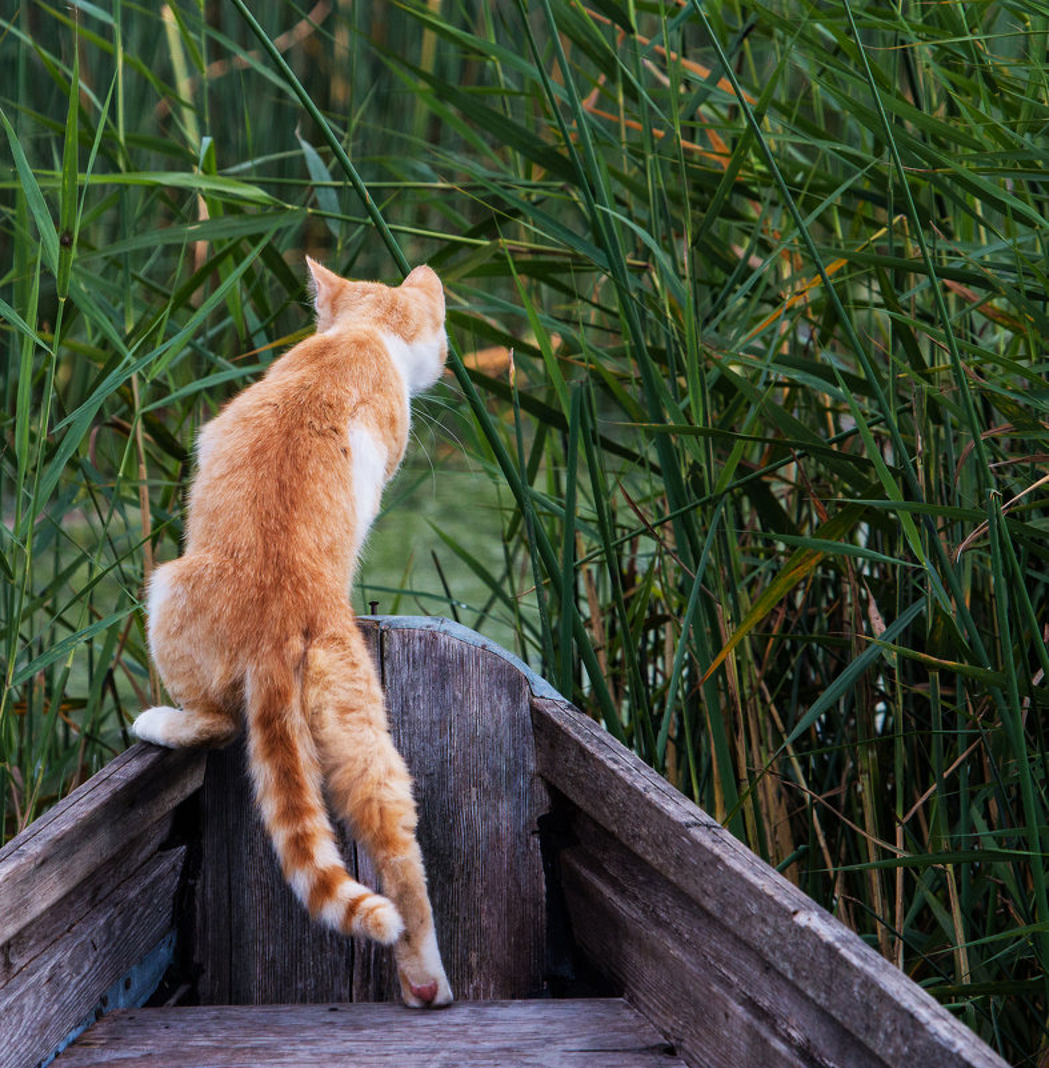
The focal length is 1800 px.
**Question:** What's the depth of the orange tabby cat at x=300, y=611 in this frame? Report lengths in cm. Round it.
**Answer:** Around 126 cm.

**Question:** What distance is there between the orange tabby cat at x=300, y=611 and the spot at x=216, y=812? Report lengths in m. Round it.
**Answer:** Around 0.19 m.

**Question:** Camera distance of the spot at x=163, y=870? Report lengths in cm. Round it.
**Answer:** Around 131 cm.

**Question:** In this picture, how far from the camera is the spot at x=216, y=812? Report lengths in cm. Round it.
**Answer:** Around 134 cm.

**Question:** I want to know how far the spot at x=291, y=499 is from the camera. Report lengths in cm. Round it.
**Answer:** Around 129 cm.

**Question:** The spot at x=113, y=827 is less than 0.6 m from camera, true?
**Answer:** Nope.

